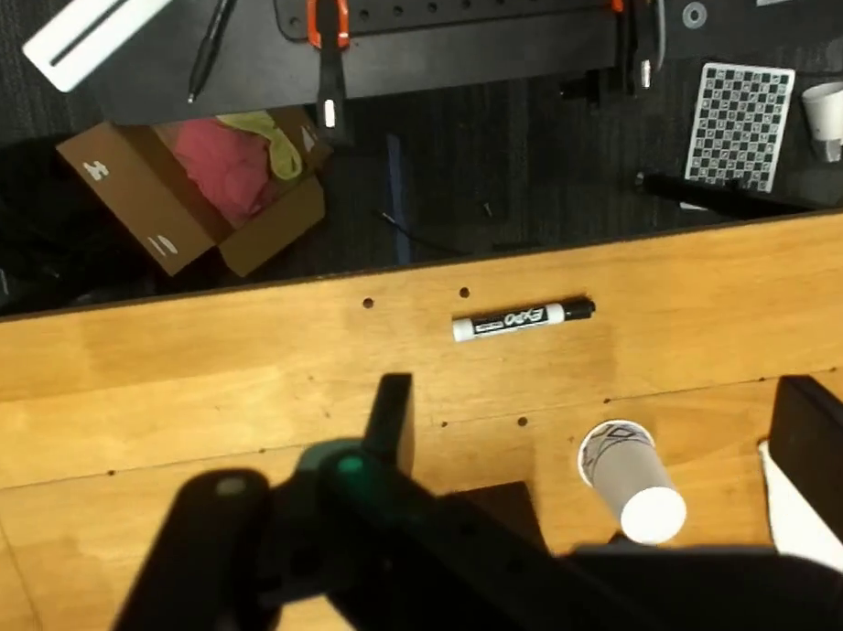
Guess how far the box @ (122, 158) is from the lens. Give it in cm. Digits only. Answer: 116.7
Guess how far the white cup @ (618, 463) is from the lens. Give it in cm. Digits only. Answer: 56.2
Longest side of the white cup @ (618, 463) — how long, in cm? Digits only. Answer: 11.3
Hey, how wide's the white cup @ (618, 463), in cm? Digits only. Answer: 5.5
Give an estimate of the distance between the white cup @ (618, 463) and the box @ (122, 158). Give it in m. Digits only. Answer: 1.022
